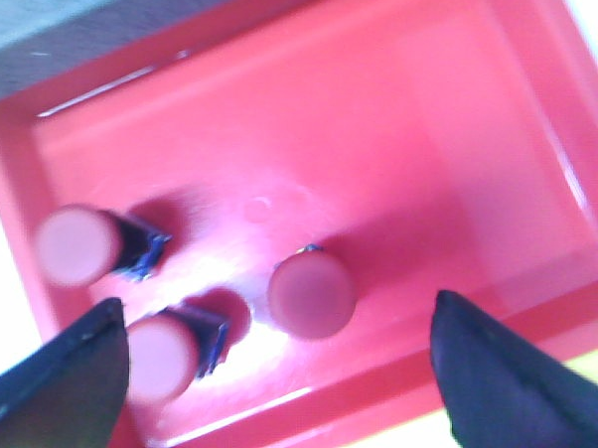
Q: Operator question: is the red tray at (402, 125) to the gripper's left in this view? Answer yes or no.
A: No
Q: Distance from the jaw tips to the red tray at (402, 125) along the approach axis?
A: 19 centimeters
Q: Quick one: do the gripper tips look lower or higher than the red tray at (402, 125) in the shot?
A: Lower
